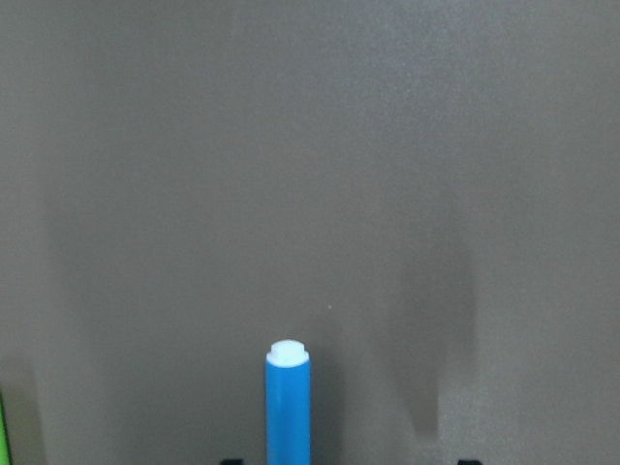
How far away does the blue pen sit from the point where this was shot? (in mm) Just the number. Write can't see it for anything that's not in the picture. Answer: 144
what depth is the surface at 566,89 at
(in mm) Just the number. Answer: 157
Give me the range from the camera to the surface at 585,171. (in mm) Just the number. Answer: 158
